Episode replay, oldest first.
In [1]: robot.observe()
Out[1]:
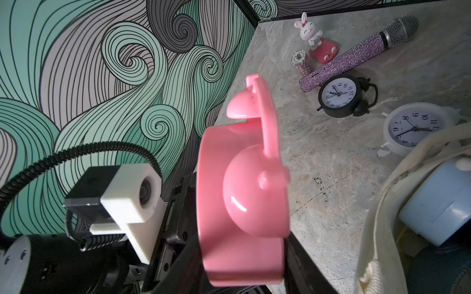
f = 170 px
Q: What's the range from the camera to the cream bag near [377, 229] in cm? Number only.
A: 14.3
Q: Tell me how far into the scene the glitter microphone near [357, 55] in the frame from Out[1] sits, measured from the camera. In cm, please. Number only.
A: 38.5
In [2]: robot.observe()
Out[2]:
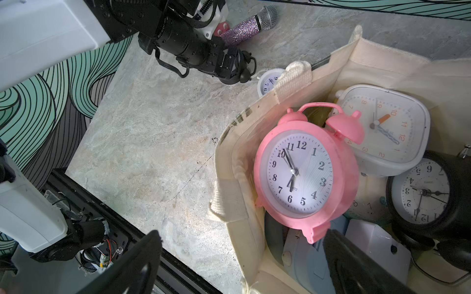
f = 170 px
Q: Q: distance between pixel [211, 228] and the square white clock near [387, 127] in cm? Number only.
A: 37.4
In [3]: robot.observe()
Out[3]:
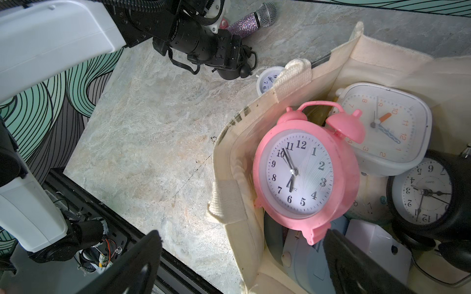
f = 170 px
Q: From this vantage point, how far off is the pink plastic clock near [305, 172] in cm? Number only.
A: 17.1
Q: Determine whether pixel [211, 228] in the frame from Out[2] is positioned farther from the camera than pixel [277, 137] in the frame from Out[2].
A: Yes.
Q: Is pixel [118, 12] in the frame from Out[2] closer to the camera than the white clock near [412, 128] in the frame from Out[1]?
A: Yes.
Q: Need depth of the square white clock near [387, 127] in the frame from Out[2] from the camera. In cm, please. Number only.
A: 18.7
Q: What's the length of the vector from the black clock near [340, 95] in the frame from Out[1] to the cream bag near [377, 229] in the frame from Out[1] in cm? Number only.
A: 31.6
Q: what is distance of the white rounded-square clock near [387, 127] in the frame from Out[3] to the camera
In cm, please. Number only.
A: 18.4
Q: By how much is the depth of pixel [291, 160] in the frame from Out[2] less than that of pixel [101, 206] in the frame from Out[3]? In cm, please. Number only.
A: 30.3
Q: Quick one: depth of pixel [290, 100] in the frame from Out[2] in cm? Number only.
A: 19.2
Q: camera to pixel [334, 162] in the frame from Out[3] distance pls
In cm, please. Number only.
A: 15.1
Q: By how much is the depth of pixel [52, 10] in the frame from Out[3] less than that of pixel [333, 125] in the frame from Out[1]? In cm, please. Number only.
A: 24.1
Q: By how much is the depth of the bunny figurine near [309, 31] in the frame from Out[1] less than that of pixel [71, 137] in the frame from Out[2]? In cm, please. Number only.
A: 16.4
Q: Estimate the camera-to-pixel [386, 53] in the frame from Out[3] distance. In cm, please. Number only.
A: 14.7
